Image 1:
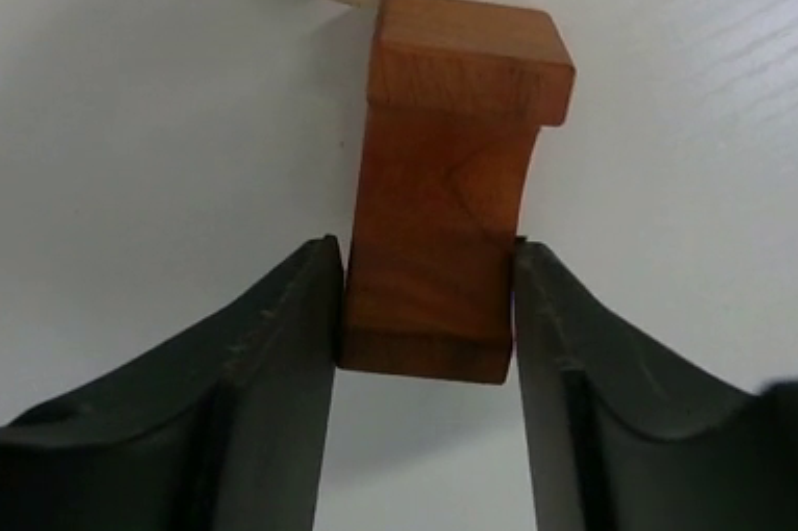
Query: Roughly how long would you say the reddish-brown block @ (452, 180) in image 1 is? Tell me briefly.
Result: Around 6.5 centimeters, longest side.
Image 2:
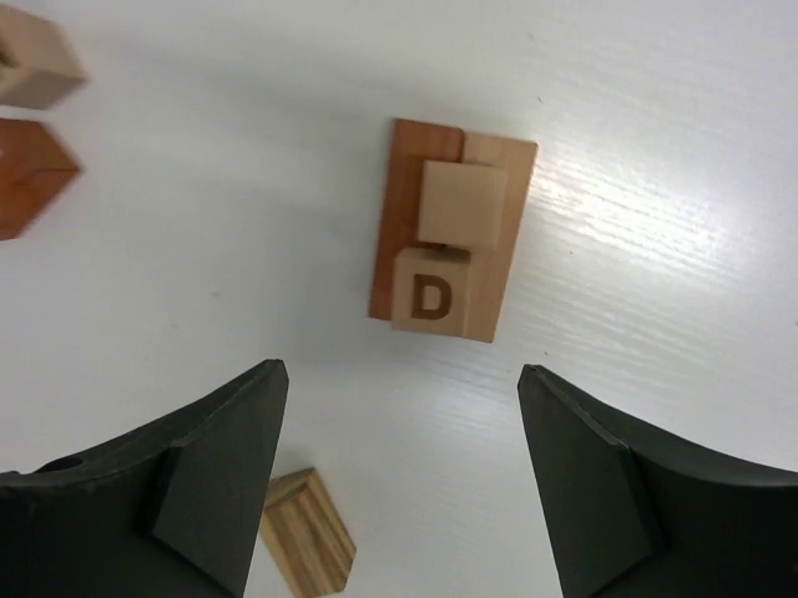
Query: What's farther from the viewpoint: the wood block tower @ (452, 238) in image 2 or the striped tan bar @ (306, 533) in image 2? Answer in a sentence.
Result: The farther one is the striped tan bar.
